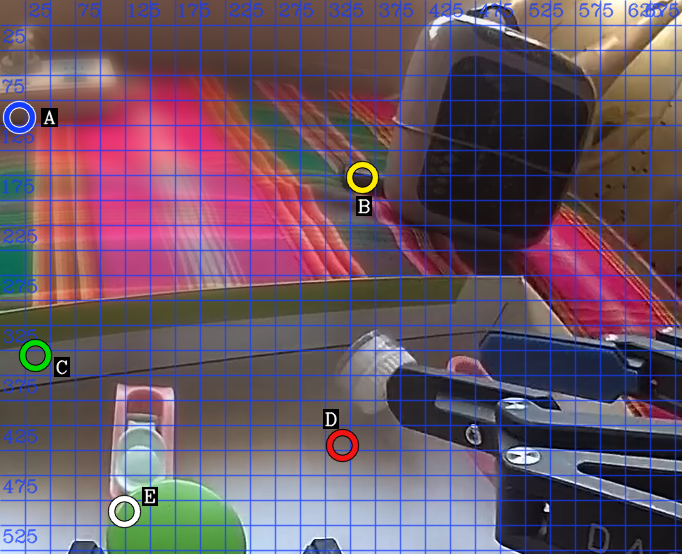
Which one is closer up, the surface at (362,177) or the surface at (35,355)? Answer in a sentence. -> The surface at (35,355) sits closer.
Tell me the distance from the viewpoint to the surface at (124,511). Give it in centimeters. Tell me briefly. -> 11.7 cm or so.
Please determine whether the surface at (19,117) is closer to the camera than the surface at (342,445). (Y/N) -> N
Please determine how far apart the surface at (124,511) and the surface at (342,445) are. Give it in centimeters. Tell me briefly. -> Straight line: 9.3 cm.
